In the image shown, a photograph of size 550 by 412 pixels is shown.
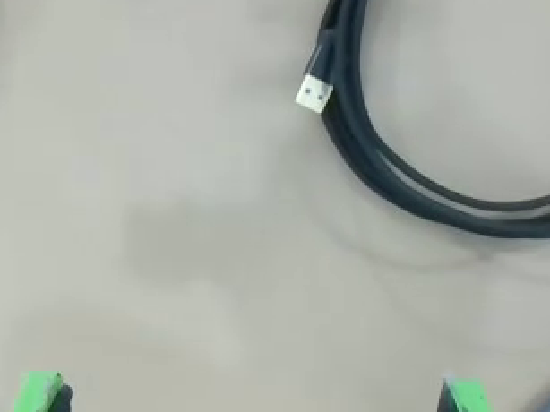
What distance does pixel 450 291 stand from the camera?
288 mm

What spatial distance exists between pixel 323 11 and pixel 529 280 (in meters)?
0.154

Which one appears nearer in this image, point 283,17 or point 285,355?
point 283,17

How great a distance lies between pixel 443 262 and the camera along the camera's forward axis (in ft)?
0.937

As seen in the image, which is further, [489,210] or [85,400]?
[85,400]

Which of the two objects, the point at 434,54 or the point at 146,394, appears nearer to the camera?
the point at 434,54

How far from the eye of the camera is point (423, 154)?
0.916ft

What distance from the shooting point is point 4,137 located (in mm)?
285

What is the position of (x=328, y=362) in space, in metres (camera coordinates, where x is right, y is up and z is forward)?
(0.025, -0.072, 0.295)

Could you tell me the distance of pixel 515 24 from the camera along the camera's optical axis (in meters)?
0.269

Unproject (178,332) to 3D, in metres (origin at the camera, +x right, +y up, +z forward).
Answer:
(-0.045, -0.058, 0.295)

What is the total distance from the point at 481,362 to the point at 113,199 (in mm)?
187

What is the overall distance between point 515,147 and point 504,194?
22 mm

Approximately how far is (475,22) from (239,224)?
0.138 meters

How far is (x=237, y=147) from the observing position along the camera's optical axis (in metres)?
0.282

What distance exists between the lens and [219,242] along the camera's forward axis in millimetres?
288

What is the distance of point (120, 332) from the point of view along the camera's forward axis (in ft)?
0.972
